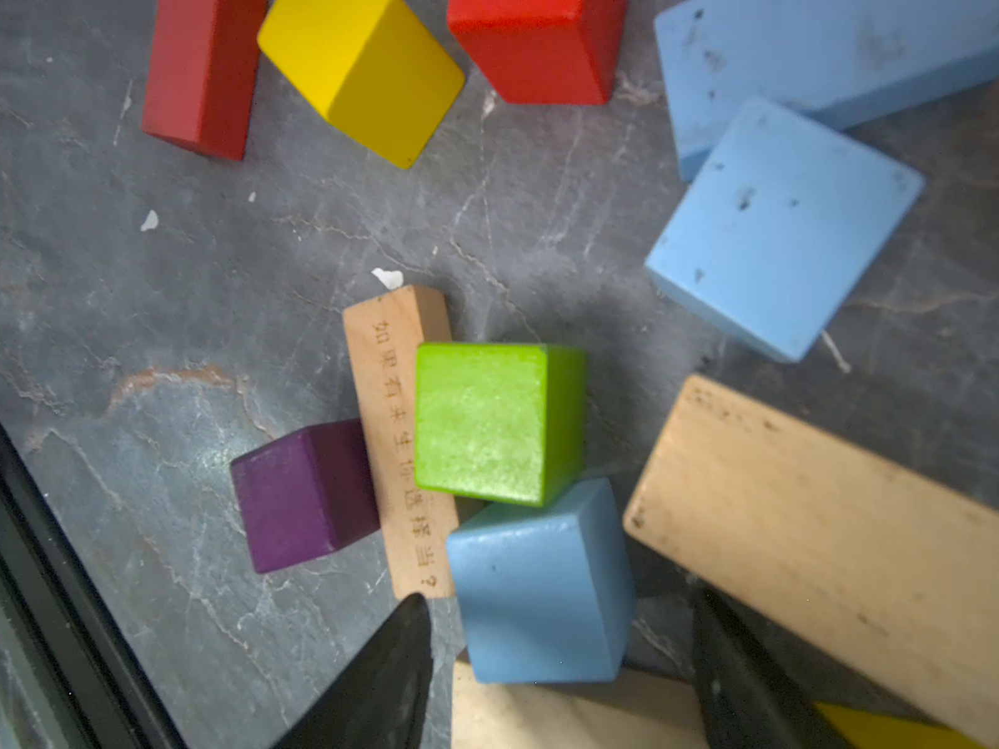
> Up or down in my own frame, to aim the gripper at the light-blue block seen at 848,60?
It's up in the gripper's frame.
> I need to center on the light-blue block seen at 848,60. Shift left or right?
For the light-blue block seen at 848,60, it's right.
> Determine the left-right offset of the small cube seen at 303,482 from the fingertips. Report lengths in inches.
Approximately 2.5 inches left.
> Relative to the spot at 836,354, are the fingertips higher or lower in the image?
The fingertips are lower in the image.
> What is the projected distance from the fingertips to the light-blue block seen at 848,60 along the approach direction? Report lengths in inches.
1.1 inches forward.
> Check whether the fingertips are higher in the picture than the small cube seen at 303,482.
No.
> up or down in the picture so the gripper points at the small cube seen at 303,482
Should be up.
